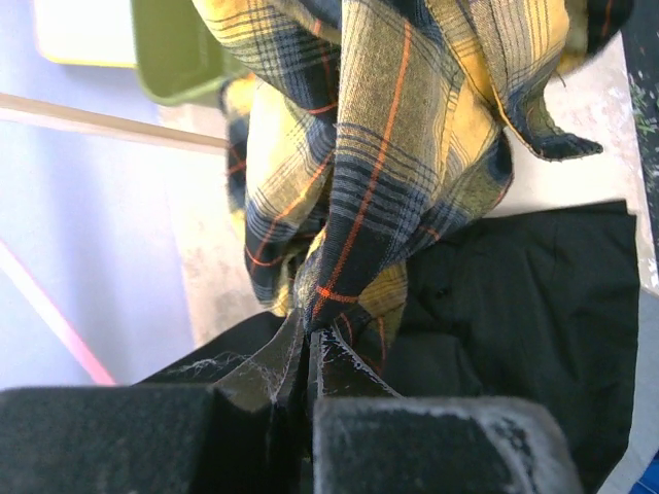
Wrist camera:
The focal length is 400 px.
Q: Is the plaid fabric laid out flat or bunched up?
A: It is bunched up and hanging in folds.
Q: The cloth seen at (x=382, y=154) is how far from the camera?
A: 4.7 inches
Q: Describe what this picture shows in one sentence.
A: A dark gripper pinches a yellow and navy plaid cloth above a speckled surface where a black cloth lies, with a green container near the top.
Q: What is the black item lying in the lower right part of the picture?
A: It is a piece of black cloth.
